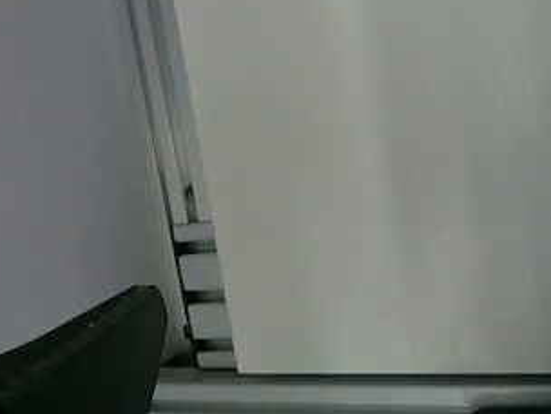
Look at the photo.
Q: What distance is the surface at (223,322) from the camera at, in cm? Roughly is fine. Answer in a sentence.
A: It's about 41 cm away.
Q: Please tell me the depth of the surface at (142,33) as seen from the camera. Use cm. Roughly is fine. Tell me briefly.
A: 43 cm, roughly.
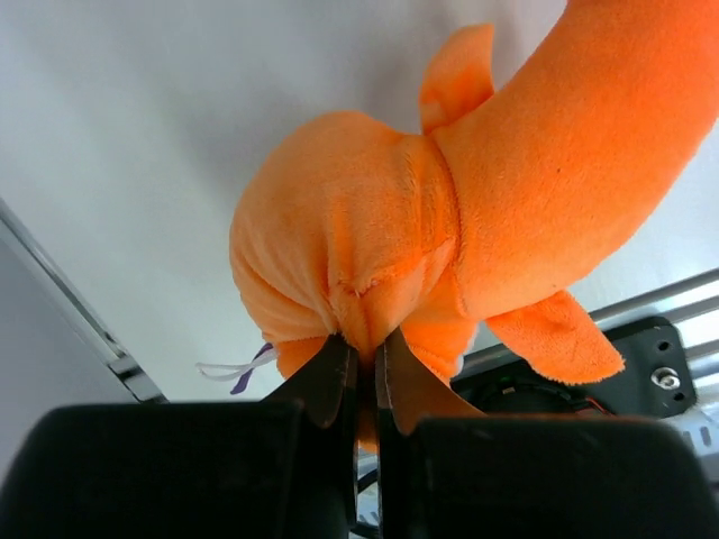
Q: What distance is the surface at (612,313) from the camera at, in cm? Roughly is fine. Answer in a sentence.
A: It's about 26 cm away.
Q: Please tell me the depth of the surface at (426,240) as seen from the camera. Use cm. Roughly is fine. Tell me briefly.
A: 12 cm, roughly.
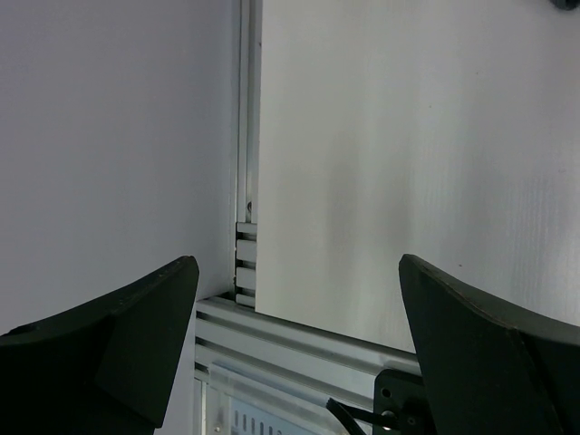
Q: What distance is the surface at (308,286) from the camera at, in cm? Roughly is fine. Answer in a sentence.
A: It's about 31 cm away.
Q: Please tell me the depth of the surface at (53,16) as seen from the camera. Use cm. Roughly is fine. Tell me briefly.
A: 26 cm, roughly.
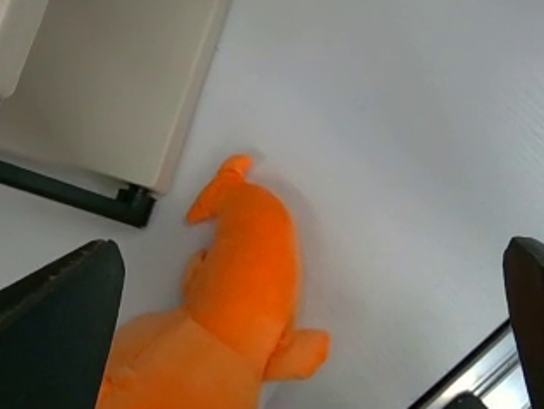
Q: What distance is the surface at (55,81) from the camera at, in cm? Roughly is fine. Answer in a sentence.
A: It's about 47 cm away.
Q: Please tell me the depth of the surface at (313,243) as seen from the camera. Use cm. Roughly is fine. Tell me briefly.
A: 45 cm, roughly.
